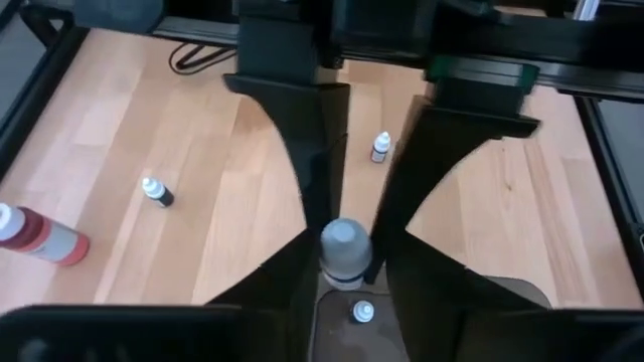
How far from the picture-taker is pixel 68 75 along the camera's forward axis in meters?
0.435

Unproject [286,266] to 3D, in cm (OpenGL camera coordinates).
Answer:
(-0.9, -1.9, -7.3)

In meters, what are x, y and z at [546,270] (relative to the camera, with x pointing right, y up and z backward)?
(0.244, -0.095, -0.355)

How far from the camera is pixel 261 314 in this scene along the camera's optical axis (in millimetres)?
40

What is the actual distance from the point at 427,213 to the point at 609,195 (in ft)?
0.780

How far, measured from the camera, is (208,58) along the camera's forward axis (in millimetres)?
456

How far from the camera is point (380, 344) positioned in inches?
12.34

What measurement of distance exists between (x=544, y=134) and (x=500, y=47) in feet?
1.413

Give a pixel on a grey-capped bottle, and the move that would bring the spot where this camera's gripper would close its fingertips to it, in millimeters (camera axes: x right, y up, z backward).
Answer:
[344, 249], offset (-4, -2, 6)

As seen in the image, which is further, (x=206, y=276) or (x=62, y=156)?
(x=62, y=156)

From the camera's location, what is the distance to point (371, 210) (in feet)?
1.233

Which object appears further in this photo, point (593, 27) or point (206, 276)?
point (206, 276)

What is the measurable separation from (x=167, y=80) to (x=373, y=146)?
0.967ft

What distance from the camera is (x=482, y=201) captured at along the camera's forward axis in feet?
1.272

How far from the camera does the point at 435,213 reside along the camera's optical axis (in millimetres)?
377

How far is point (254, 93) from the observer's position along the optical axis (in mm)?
98

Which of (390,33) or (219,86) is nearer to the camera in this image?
(390,33)

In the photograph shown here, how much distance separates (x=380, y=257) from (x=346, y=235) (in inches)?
0.91
